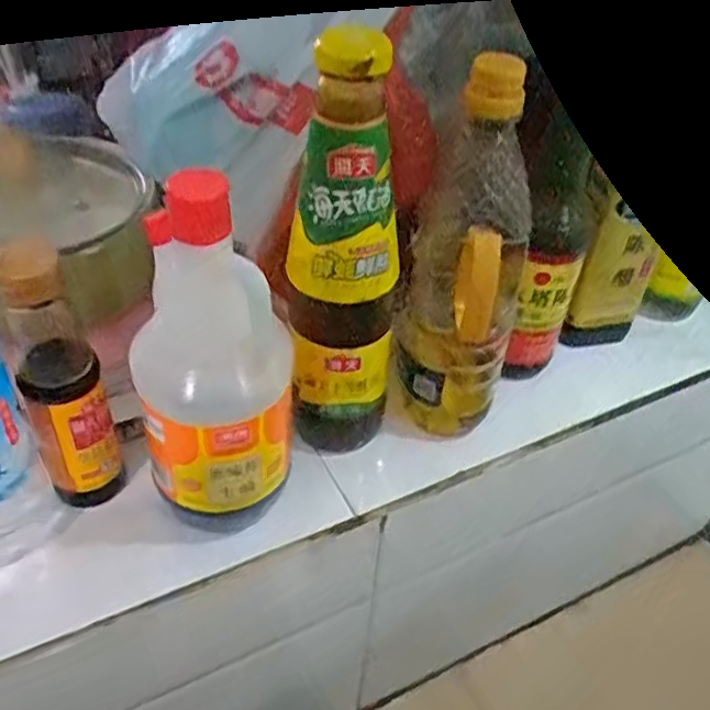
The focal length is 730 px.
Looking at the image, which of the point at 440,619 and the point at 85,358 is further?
the point at 440,619

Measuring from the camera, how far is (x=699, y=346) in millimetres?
642

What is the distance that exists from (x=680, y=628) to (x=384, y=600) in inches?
17.11

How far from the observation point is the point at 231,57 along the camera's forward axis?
461mm

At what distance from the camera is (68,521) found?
0.463 meters

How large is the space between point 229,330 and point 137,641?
0.214m

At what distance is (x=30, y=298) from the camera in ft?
1.208

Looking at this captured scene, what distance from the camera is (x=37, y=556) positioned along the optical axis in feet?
1.446

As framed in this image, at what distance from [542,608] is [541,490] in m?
0.255

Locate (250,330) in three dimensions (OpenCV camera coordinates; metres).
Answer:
(-0.053, -0.012, 0.370)

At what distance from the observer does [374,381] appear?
47.4cm

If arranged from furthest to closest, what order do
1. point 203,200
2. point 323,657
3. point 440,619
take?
1. point 440,619
2. point 323,657
3. point 203,200

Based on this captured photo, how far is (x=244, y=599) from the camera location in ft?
1.560

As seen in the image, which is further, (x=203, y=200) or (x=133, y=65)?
(x=133, y=65)

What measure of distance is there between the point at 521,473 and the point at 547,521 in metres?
0.110

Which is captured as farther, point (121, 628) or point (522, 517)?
point (522, 517)

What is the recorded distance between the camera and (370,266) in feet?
1.348

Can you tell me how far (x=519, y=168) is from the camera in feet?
1.387

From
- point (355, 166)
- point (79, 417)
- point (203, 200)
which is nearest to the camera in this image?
point (203, 200)

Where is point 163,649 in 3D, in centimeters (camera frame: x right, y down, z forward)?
(-12.3, 18.8, 47.0)

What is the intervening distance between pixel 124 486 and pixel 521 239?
0.970ft

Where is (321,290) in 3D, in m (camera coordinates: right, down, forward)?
(-0.019, -0.037, 0.421)

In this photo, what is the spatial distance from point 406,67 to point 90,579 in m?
0.382
